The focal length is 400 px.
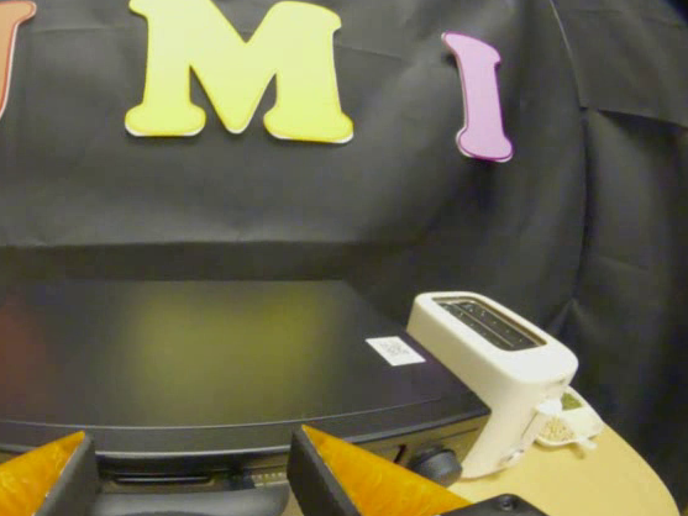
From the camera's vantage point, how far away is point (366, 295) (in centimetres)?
66.3

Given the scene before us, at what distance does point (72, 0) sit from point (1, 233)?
434mm

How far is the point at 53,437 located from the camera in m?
0.122

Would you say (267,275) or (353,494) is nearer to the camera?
(353,494)

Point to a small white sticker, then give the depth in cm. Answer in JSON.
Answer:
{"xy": [395, 352], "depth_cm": 26.6}

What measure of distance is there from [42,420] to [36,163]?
44.9cm

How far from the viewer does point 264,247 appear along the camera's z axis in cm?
56.4

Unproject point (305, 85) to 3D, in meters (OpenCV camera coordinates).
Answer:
(-0.036, -0.300, 0.569)

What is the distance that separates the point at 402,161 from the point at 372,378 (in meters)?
0.499

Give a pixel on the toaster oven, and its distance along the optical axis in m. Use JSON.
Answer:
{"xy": [184, 362], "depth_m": 0.210}

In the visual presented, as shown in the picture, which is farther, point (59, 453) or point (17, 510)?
point (59, 453)

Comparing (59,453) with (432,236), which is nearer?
(59,453)

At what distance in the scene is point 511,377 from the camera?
1.071ft

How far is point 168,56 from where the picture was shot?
47.3cm

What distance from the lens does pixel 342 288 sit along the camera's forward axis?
1.240ft

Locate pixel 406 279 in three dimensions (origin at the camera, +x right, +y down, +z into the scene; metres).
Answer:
(0.111, 0.040, 0.699)

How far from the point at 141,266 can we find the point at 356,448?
0.464 meters

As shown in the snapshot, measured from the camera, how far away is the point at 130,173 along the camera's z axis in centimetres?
47.2

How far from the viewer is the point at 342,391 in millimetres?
211
